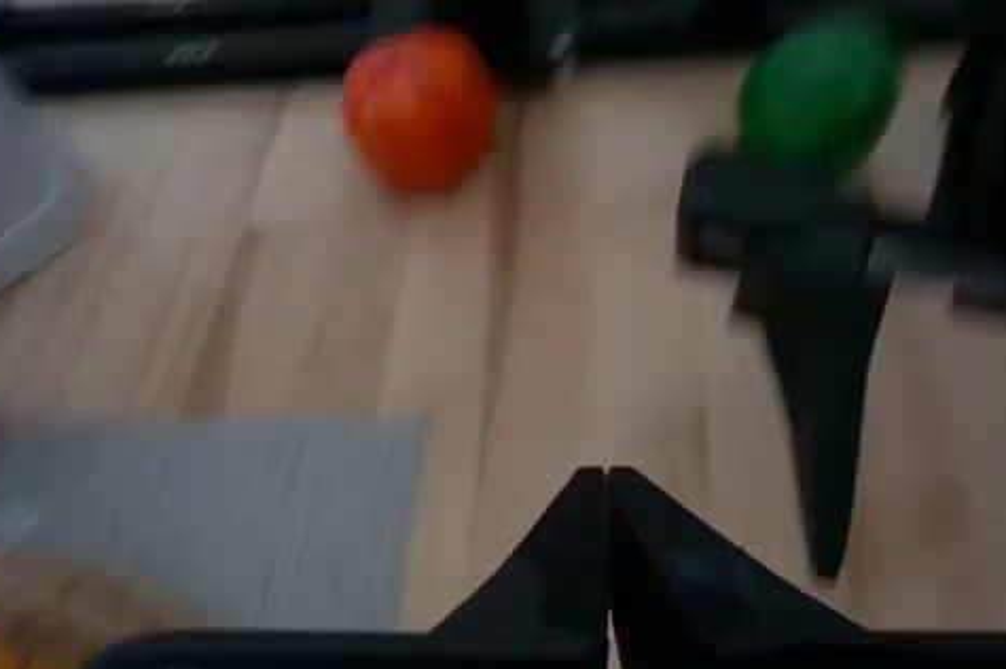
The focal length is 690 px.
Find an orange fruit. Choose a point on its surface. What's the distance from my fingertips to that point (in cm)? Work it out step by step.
Where the fingertips would meet: pixel (614, 507), depth ≈ 11.0 cm
Orange fruit: pixel (416, 77), depth ≈ 33.5 cm
Forward = object depth - fingertip depth = 33.5 - 11.0 = 22.5 cm
Right of the fingertips ≈ -7.6 cm
Down from the fingertips ≈ -17.2 cm
Total distance = √(forward² + right² + down²) = √(22.5² + (-7.6)² + (-17.2)²) = 29.3 cm
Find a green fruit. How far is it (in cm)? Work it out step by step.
Location: (822, 83)
Edge pixels: (745, 77), (897, 96)
Span in pixels = √((897 - 745)² + (96 - 77)²) = 153 px
Physical span ≈ 6.8 cm
Distance from the camera = focal length · physical span / span in pixels = 690 · 6.8 / 153 = 30.7 cm
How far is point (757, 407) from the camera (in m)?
0.290
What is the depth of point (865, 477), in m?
0.270
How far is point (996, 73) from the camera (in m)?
0.160
